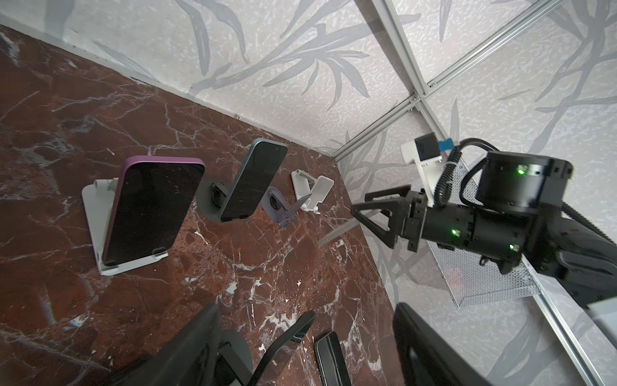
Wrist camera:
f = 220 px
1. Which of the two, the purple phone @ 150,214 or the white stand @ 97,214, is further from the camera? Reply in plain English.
I'd go with the white stand.
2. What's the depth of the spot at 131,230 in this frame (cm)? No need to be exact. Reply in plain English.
Roughly 23 centimetres from the viewpoint.
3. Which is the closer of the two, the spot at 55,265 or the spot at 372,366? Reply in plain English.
It looks like the spot at 55,265 is nearer.
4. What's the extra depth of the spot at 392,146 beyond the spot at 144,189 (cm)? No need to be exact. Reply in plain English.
Just about 62 centimetres.
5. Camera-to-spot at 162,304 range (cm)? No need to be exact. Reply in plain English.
28 centimetres, roughly.
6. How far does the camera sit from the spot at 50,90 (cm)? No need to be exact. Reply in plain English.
The camera is 29 centimetres from the spot at 50,90.
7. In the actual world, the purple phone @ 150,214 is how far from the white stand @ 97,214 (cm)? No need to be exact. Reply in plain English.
That's roughly 10 centimetres.
